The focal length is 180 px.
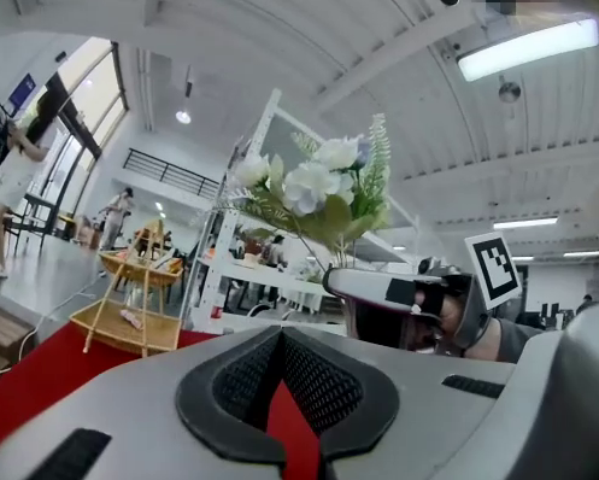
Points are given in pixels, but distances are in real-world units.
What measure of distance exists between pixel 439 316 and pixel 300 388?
132 millimetres

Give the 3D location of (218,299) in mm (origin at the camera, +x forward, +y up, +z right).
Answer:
(888, -324, -427)

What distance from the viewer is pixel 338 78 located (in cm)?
141.3

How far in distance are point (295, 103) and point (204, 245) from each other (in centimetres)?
168.3

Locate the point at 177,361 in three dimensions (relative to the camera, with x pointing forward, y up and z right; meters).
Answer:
(0.059, -0.052, -0.050)

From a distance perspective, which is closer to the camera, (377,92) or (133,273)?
(133,273)

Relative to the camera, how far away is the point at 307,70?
4.513ft

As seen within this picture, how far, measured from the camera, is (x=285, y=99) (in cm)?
157.7

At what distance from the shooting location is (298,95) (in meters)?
1.65

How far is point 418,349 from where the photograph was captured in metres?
0.15

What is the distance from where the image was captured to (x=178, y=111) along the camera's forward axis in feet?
13.30

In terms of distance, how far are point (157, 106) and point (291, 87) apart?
5288mm

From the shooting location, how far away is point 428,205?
10.529 feet

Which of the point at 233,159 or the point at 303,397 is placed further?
the point at 233,159

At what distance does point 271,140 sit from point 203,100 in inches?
181.91

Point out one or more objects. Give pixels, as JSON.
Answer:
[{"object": "bouquet", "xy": [313, 186]}]

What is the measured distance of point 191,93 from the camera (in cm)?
341.8

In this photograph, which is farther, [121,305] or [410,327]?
[121,305]
